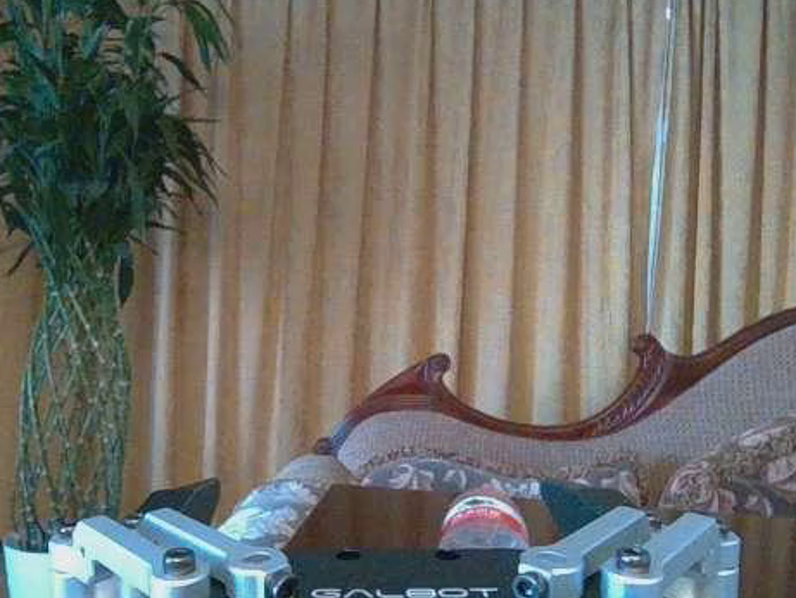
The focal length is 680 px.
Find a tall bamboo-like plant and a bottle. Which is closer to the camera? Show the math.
Tall bamboo-like plant: pixel (82, 142), depth ≈ 179.6 cm
Bottle: pixel (486, 519), depth ≈ 46.8 cm
Depths: 46.8 < 179.6
Closer to the camera: bottle
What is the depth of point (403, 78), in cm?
242.9
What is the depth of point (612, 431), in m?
1.843
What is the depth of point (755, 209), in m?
2.305
